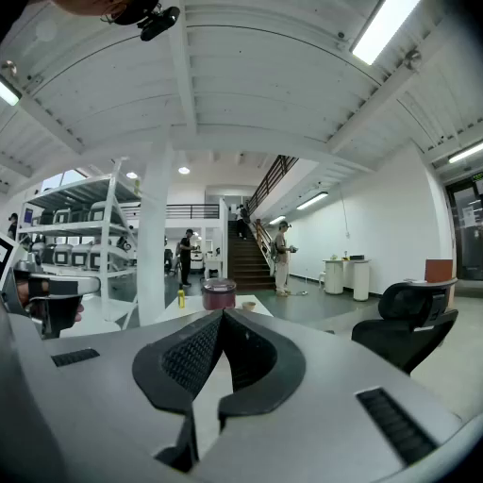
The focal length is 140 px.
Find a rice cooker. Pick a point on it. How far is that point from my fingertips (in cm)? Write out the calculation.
Where the fingertips would meet: pixel (215, 307), depth ≈ 10.7 cm
Rice cooker: pixel (219, 294), depth ≈ 89.5 cm
Forward = object depth - fingertip depth = 89.5 - 10.7 = 78.8 cm
Right of the fingertips ≈ -2.4 cm
Down from the fingertips ≈ 30.1 cm
Straight-line distance = √(forward² + right² + down²) = √(78.8² + (-2.4)² + 30.1²) = 84.4 cm
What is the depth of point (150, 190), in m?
1.445
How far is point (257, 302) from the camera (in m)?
1.223
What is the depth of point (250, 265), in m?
4.303
